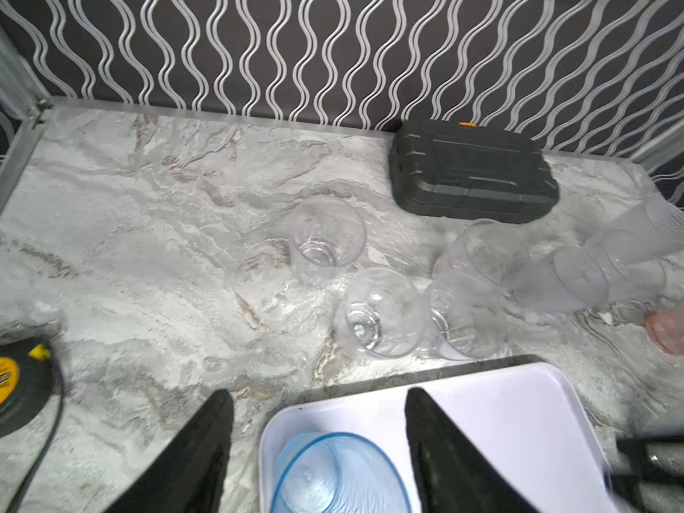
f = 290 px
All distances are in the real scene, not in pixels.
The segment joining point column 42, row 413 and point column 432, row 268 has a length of 45.6cm.
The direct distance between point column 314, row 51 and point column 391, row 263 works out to 31.5cm.
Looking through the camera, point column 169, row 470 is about 6.3cm away.
